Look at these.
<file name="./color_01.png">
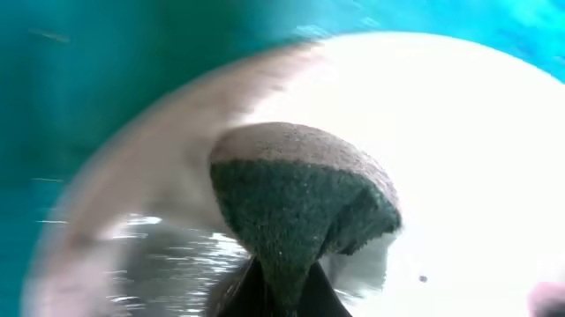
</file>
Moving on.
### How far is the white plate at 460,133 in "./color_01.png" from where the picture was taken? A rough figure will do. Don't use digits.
Nine centimetres.

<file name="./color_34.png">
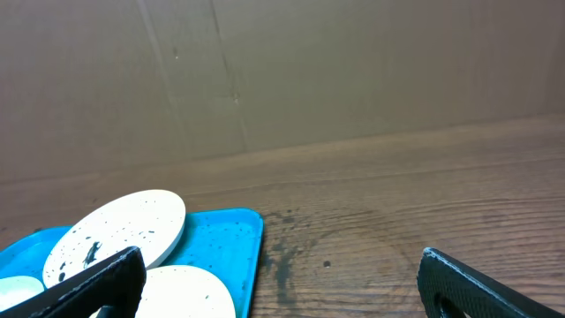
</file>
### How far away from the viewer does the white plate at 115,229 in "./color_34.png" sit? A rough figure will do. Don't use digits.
Forty-three centimetres.

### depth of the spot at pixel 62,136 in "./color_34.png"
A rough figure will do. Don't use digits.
Sixty-nine centimetres.

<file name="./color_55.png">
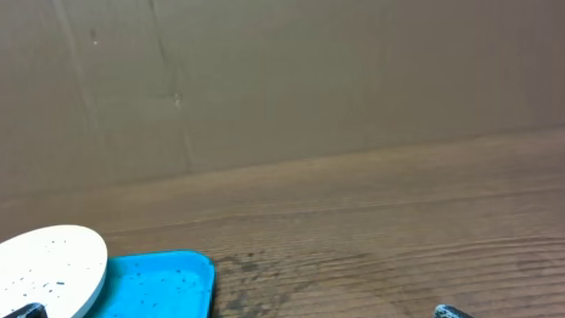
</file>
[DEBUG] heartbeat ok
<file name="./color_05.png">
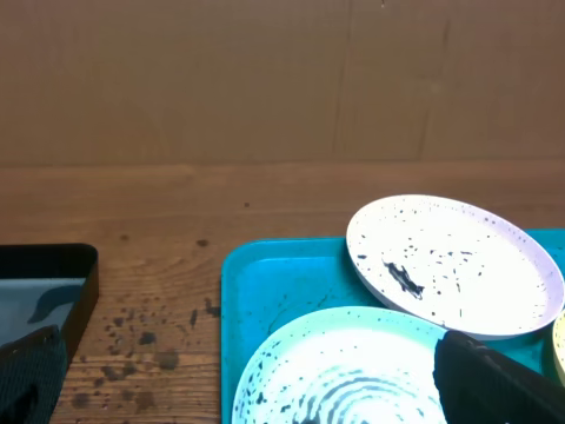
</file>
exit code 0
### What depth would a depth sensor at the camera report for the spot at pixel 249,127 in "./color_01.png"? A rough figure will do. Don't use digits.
Eight centimetres.

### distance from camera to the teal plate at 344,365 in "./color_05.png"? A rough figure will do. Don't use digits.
Twenty-eight centimetres.

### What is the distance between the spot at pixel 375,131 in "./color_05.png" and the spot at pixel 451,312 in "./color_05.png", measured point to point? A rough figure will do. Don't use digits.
Thirty-six centimetres.

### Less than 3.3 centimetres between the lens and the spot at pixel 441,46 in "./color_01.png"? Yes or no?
No.

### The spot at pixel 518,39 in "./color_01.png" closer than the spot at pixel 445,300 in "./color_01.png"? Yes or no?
Yes.

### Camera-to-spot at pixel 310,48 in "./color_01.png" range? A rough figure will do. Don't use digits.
Eight centimetres.

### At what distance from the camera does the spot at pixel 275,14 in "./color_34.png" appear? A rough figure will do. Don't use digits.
Fifty-three centimetres.

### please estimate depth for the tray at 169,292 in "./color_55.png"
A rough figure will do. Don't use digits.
Thirty-seven centimetres.

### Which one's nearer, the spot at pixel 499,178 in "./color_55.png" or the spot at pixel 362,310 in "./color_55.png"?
The spot at pixel 362,310 in "./color_55.png".

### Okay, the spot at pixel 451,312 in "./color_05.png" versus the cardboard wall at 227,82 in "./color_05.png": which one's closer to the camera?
The spot at pixel 451,312 in "./color_05.png".

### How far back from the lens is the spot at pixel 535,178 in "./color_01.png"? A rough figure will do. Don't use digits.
Ten centimetres.

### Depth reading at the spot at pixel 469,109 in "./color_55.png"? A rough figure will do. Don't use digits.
Sixty centimetres.

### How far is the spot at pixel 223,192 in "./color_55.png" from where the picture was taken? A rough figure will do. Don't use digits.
Fifty-six centimetres.

